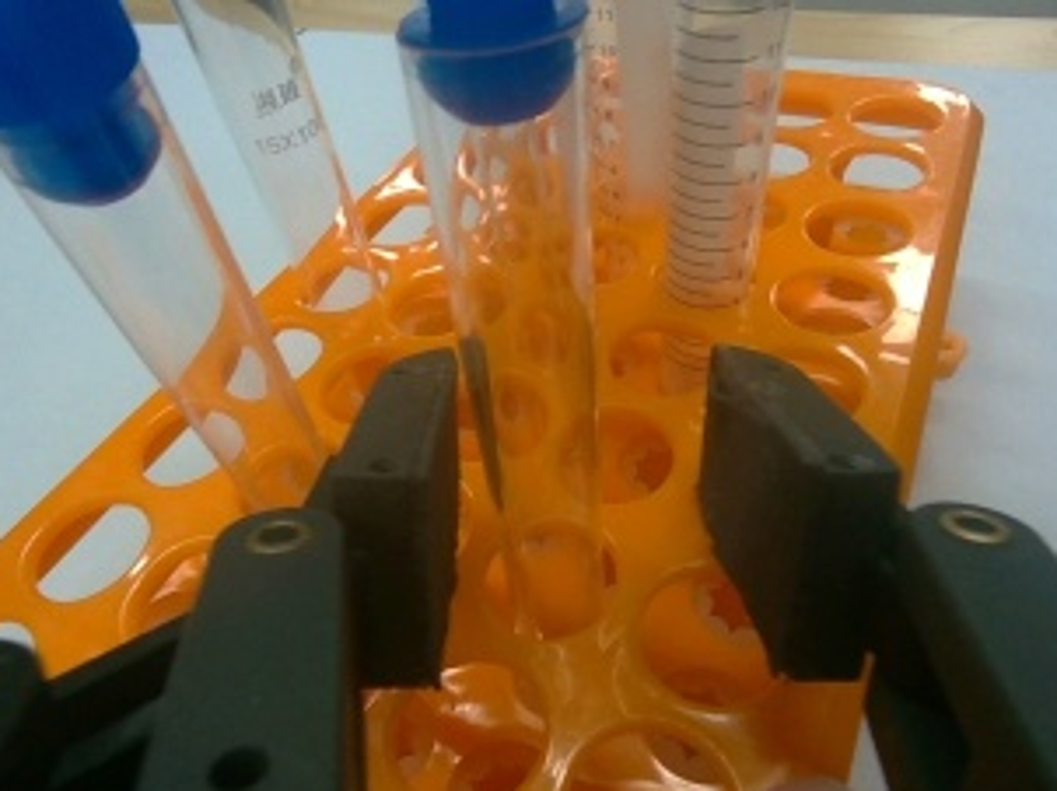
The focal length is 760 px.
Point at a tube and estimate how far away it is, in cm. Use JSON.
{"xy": [29, 71], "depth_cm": 5.4}
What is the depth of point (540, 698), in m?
0.091
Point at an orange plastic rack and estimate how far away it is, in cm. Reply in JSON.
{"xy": [617, 729], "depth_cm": 8.7}
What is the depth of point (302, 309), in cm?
14.9
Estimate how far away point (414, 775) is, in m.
0.089
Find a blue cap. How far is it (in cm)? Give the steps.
Pixel: (495, 47)
Edge pixels: (418, 63), (572, 63)
Size in pixels = 572 - 418 = 154 px
Actual size ≈ 1.1 cm
Depth = focal length × actual size / size in pixels = 760 × 1.1 / 154 = 5.4 cm
